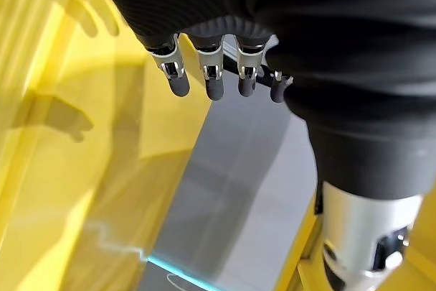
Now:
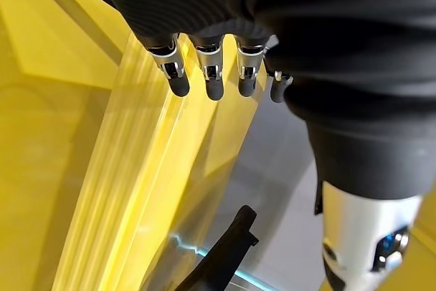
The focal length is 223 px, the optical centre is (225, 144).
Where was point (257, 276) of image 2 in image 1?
[220, 286]
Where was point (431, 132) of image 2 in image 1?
on the gripper
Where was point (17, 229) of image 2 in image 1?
out of view
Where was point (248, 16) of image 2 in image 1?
on the gripper
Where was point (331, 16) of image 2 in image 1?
on the gripper
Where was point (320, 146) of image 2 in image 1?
on the gripper
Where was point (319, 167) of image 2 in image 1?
on the gripper
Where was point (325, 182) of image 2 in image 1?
on the gripper
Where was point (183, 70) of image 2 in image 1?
on the gripper
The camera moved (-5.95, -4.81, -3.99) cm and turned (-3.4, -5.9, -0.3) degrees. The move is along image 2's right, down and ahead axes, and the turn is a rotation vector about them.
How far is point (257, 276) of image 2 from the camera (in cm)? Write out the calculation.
Match in image 1: (220, 286)
Lens distortion: small
Corrected for the turn = (220, 286) rotated by (3.4, 5.9, 0.3) degrees = (242, 268)
Shift in x = 242 - 257 = -15 px
Pixels from centre = 242 - 225 = 17 px
Depth = (focal length * move right - pixels from centre * move ahead) / shift = (223 * (-5.95) - 17 * (-3.99)) / (-15) = (-1326.85 - (-67.83)) / (-15) = -1259.02 / (-15) = 83.9 cm
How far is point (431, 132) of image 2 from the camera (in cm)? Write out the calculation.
Match in image 1: it moves with the camera, so can't triangulate
Depth ~ 4.7 cm
